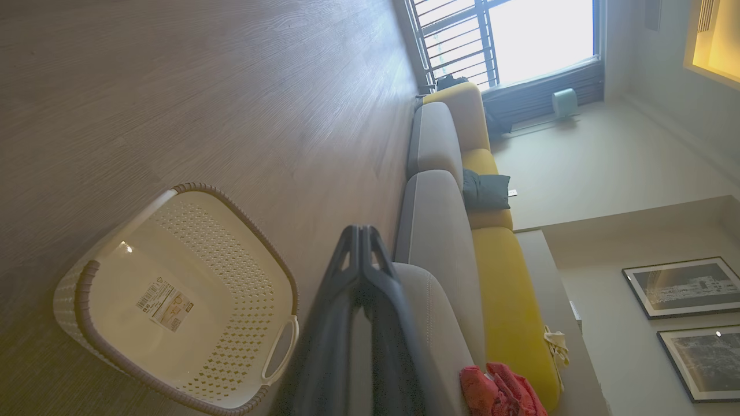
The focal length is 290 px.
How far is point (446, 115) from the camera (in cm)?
245.2
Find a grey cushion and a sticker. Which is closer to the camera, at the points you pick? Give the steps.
Grey cushion: pixel (435, 146), depth ~ 203.2 cm
Sticker: pixel (163, 302), depth ~ 43.8 cm
Compare the depths: 43.8 < 203.2
Closer to the camera: sticker
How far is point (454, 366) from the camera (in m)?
0.617
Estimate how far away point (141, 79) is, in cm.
48.9
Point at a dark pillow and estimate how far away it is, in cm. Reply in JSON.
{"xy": [484, 186], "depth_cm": 216.2}
